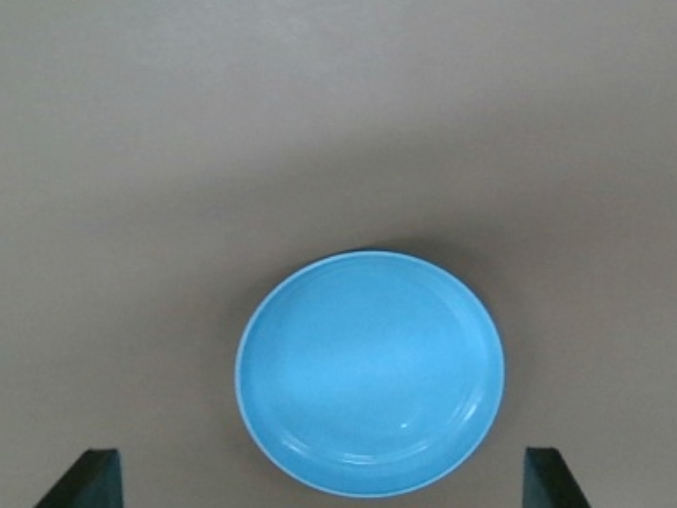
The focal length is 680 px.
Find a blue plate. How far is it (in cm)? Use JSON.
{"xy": [371, 355], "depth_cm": 51.9}
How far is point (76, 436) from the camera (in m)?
0.53
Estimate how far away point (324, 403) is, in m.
0.53
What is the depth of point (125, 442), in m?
0.53
